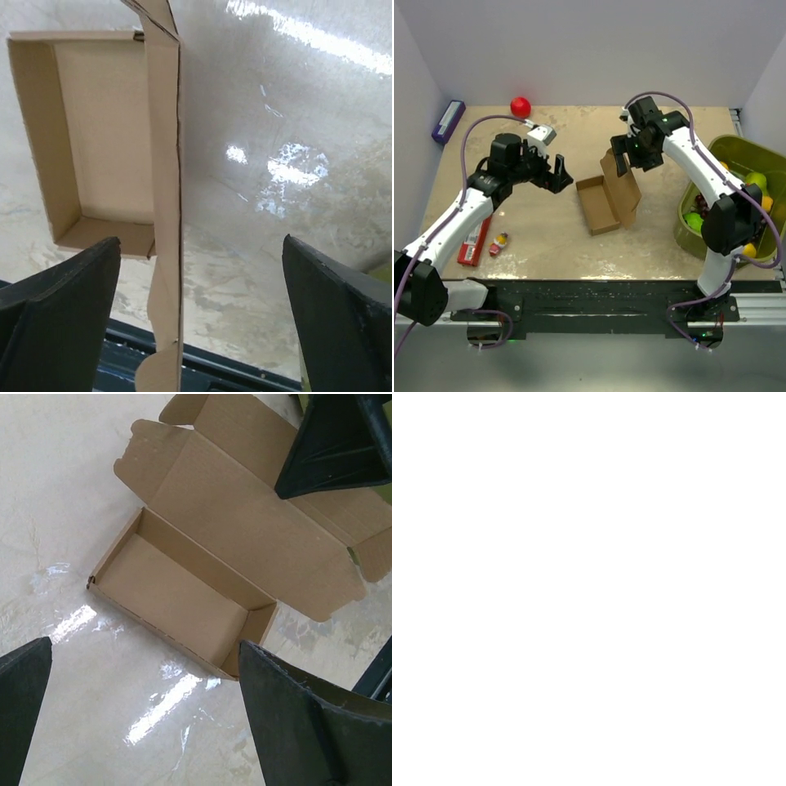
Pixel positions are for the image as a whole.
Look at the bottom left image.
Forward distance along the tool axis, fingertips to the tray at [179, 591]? 16.9 cm
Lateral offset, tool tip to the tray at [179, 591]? right by 3.2 cm
